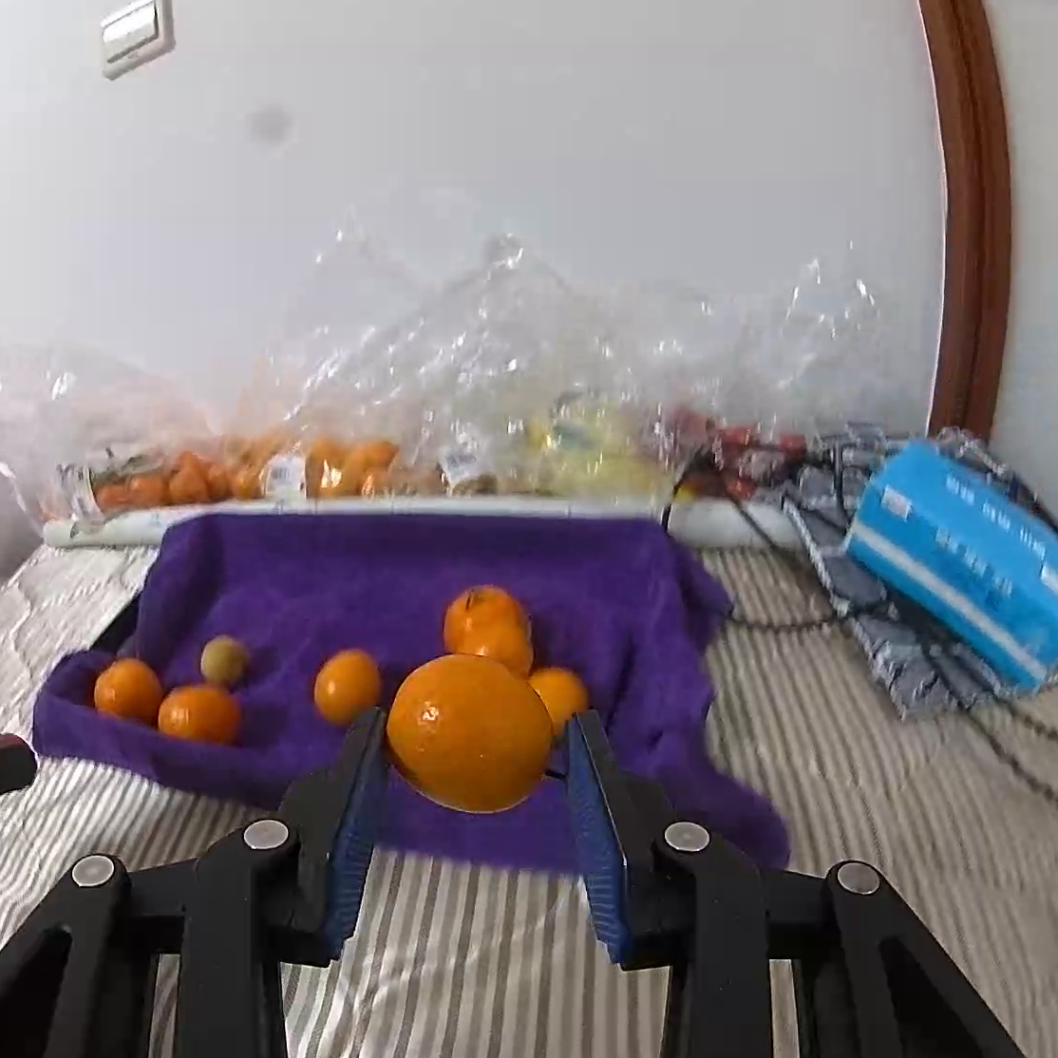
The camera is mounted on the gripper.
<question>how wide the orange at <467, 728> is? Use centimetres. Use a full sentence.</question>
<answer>To grasp the orange at <467, 728>, the gripper must open about 3.2 cm.</answer>
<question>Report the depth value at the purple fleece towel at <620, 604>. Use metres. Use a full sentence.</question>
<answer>The purple fleece towel at <620, 604> appears at a camera distance of 0.327 m.</answer>
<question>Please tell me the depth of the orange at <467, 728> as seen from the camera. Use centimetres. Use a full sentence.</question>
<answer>The estimated depth of the orange at <467, 728> from the camera is 10.6 cm.</answer>
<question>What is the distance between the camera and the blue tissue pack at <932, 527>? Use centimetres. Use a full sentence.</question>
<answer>Along the camera's viewing axis, the blue tissue pack at <932, 527> is 24.4 cm out.</answer>
